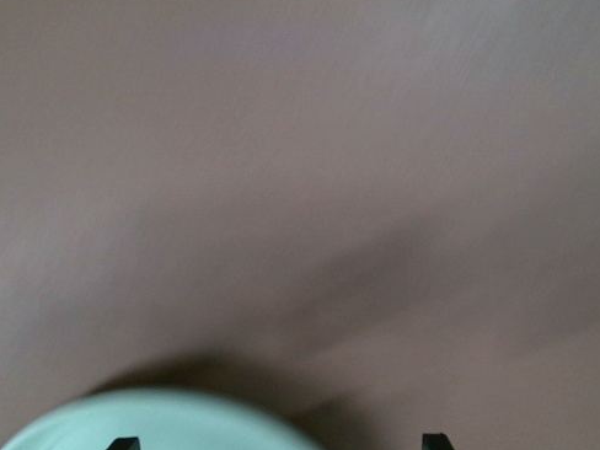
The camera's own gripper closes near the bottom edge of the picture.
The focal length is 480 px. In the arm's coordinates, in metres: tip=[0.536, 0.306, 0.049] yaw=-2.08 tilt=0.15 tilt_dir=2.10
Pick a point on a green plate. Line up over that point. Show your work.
Green plate: at (207, 448)
Going straight down, the gripper lands at: (300, 365)
Error right in the image ≈ -0.044 m
Error up in the image ≈ -0.040 m
Image right, in the arm's axes = (cos(yaw), sin(yaw)) = (cos(-2.08), sin(-2.08)) = (-0.487, -0.873)
Image up, in the arm's axes = (-sin(yaw), cos(yaw)) = (0.873, -0.487)
Move = error right * image right + error up * image up = -0.044 * (-0.487, -0.873) + (-0.040) * (0.873, -0.487) = (-0.013, 0.058) m
Goal = tip + move = (0.536, 0.306) + (-0.013, 0.058) = (0.523, 0.364) m
Length of the move = sqrt((-0.013)^2 + 0.058^2) = 0.059 m
Lined up to begin with (within 0.02 m)? 0.059 >= 0.02, so no
